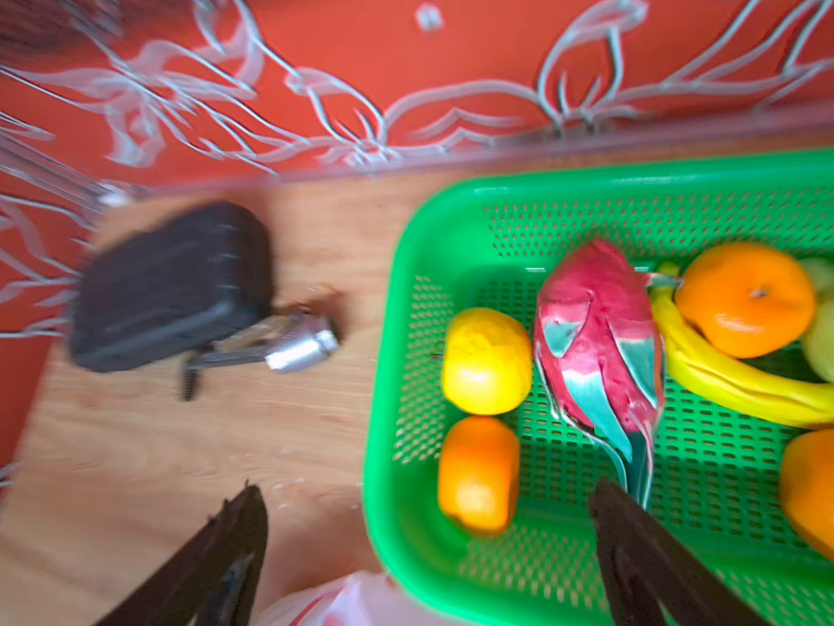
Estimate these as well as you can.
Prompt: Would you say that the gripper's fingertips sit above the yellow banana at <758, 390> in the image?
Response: No.

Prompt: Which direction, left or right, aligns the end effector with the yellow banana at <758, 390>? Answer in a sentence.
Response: With the gripper as reference, the yellow banana at <758, 390> sits to the right.

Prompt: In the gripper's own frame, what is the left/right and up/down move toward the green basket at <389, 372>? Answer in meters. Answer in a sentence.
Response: The in-plane displacement from the gripper axis to the green basket at <389, 372> amounts to 0.033m left and 0.077m down.

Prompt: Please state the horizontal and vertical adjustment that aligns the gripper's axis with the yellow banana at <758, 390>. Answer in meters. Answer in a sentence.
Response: The alignment correction needed for the yellow banana at <758, 390> in the end effector's frame is 0.212m right and 0.071m down.

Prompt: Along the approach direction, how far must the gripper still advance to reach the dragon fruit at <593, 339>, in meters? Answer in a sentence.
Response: Moving straight along its axis, the tool tip reaches the level of the dragon fruit at <593, 339> after 0.136m.

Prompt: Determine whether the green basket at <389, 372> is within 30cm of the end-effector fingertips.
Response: yes

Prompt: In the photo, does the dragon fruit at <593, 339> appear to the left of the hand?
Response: no

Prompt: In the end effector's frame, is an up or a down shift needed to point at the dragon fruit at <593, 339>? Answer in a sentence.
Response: To aim directly at the dragon fruit at <593, 339>, the end effector must shift, in its own frame, down.

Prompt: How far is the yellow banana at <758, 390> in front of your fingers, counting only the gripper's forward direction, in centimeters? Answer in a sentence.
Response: The axial distance from the jaws to the yellow banana at <758, 390> is 12.8cm.

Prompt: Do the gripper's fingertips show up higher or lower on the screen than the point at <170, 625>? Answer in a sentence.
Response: The gripper's fingertips are higher in the 2D image.

